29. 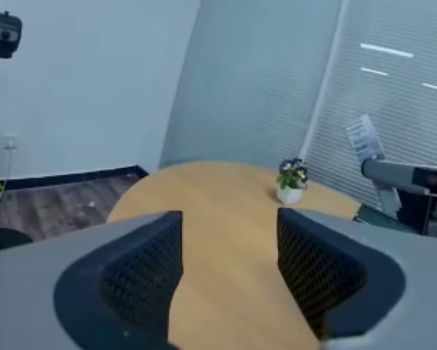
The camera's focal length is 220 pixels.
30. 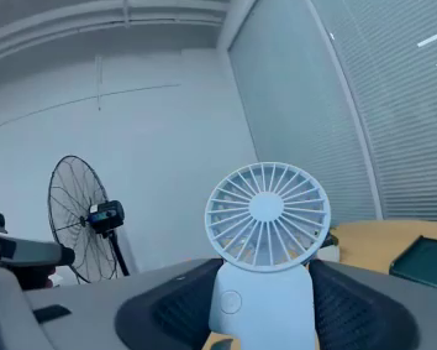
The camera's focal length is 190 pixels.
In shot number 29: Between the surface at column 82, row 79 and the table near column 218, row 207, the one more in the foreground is the table near column 218, row 207.
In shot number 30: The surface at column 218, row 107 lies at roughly 200.6 cm from the camera.
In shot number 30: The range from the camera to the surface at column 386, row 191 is 64.4 cm.
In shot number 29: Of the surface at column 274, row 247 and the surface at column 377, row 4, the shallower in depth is the surface at column 274, row 247.
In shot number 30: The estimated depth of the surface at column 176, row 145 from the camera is 188.2 cm.
